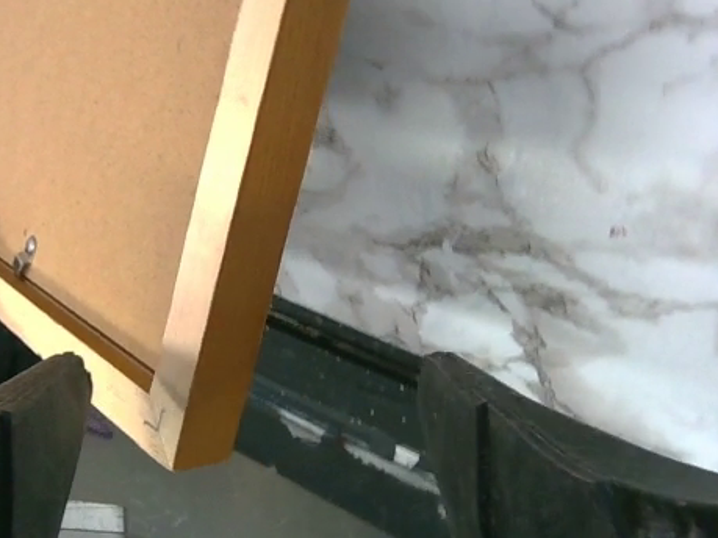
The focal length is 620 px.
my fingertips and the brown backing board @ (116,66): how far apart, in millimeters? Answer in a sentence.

Distance from the claw tips to the brown backing board @ (116,66) is estimated at 114mm.

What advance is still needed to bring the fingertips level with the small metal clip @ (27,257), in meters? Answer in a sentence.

Only counting the approach direction, the small metal clip @ (27,257) is forward of the fingertip plane by 0.080m.

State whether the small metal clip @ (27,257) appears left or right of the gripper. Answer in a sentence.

To line up with the small metal clip @ (27,257), the gripper must shift left.

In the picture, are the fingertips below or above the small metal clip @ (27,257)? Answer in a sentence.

The fingertips appear below the small metal clip @ (27,257) in the picture.

